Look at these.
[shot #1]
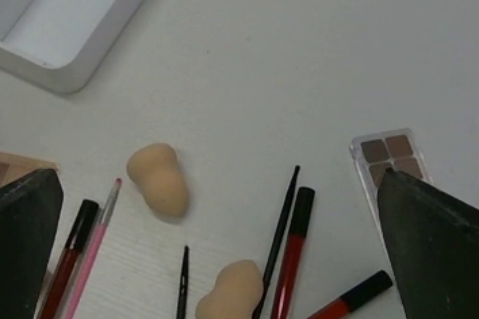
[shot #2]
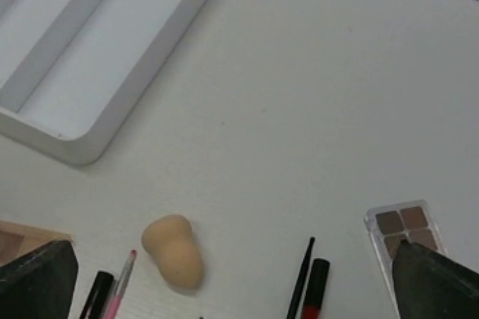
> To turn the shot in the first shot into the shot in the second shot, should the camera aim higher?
Yes.
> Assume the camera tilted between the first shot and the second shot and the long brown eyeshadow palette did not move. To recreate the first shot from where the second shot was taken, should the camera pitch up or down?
Down.
